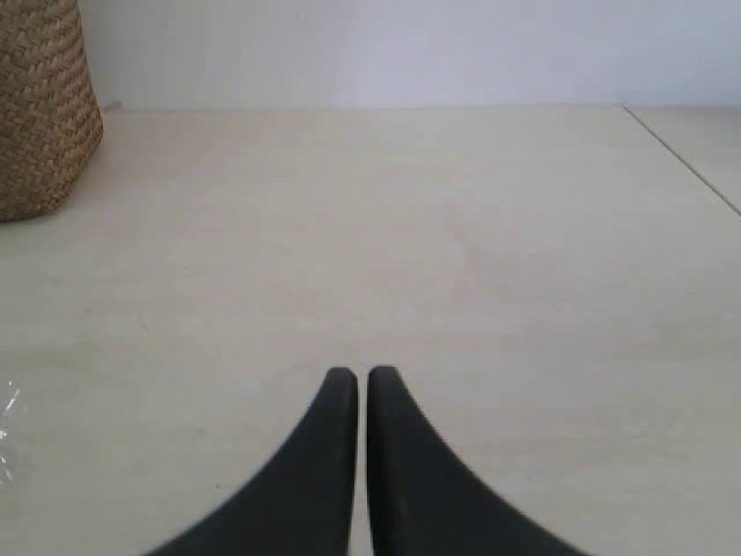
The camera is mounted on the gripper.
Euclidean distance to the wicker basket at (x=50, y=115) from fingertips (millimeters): 430
